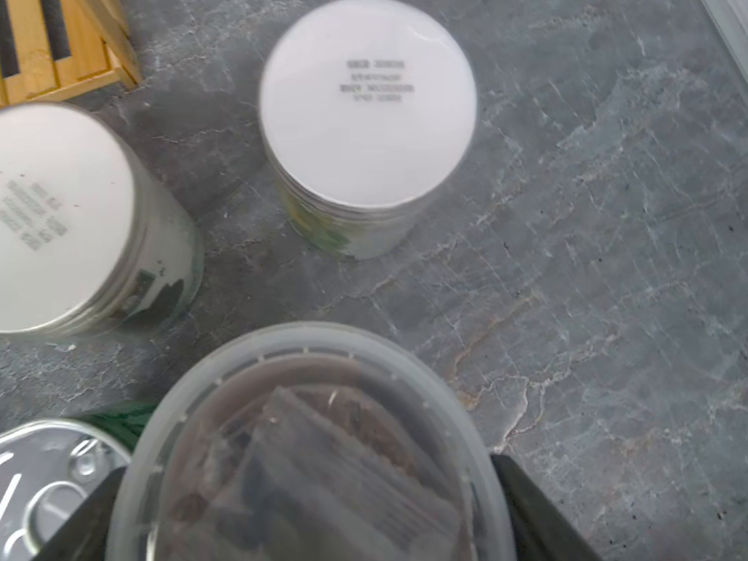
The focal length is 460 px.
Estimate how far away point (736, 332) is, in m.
0.25
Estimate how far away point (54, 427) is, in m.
0.14
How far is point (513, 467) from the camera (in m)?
0.09
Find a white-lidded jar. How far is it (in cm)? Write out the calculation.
Pixel: (366, 86)
Endpoints: (270, 53), (442, 183)
Apparent size = √((442 - 270)² + (183 - 53)²) = 216 px
Real size ≈ 8.4 cm
Depth = focal length · real size / apparent size = 460 · 8.4 / 216 = 17.9 cm
